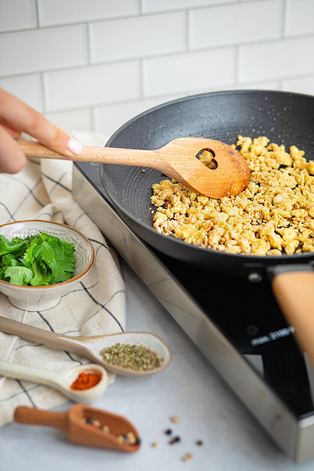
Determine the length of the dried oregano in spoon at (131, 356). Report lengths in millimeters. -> 58mm or so.
